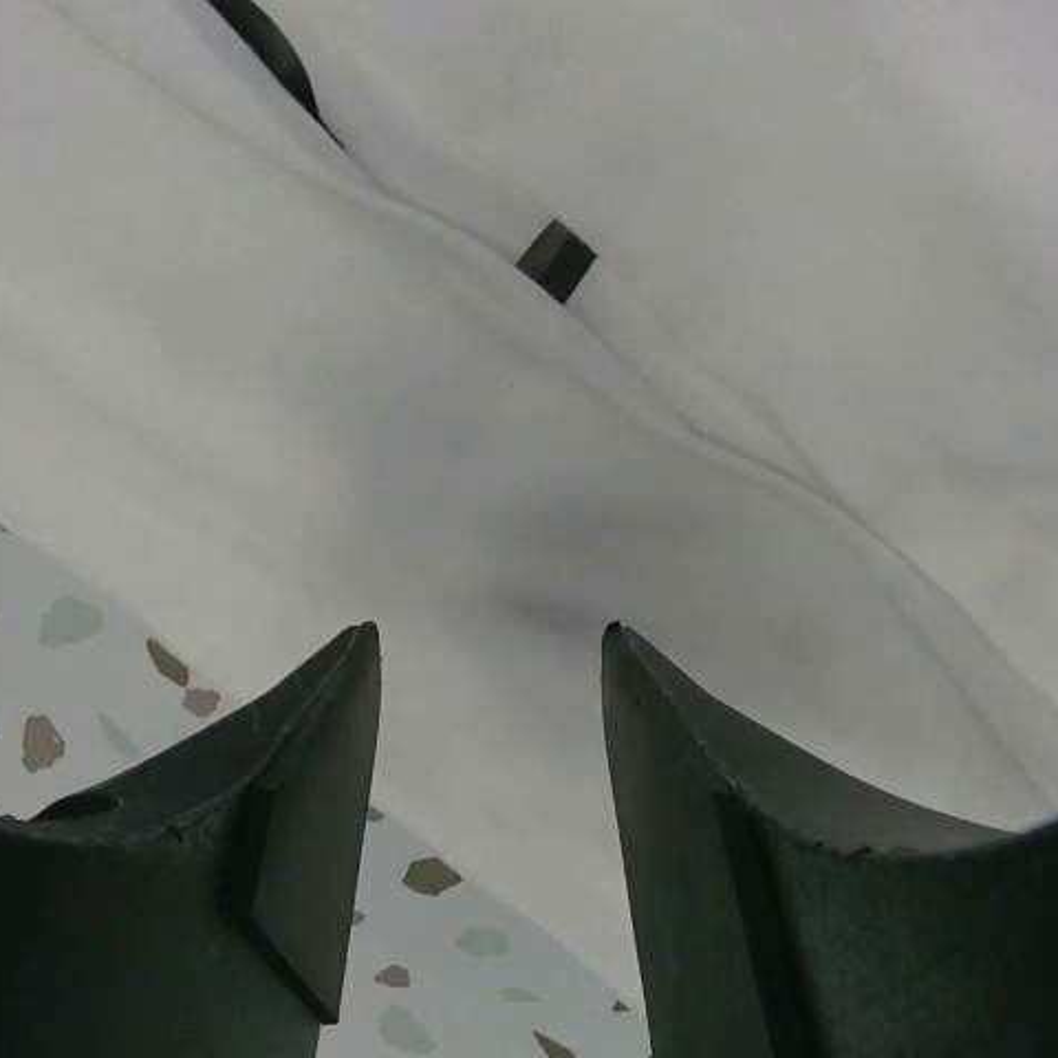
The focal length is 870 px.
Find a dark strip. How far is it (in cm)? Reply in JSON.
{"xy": [558, 258], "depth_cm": 15.1}
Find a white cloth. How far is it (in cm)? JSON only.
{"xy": [843, 430], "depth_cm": 15.5}
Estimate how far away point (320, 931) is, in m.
0.101
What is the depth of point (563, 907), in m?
0.216
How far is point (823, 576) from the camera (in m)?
0.168
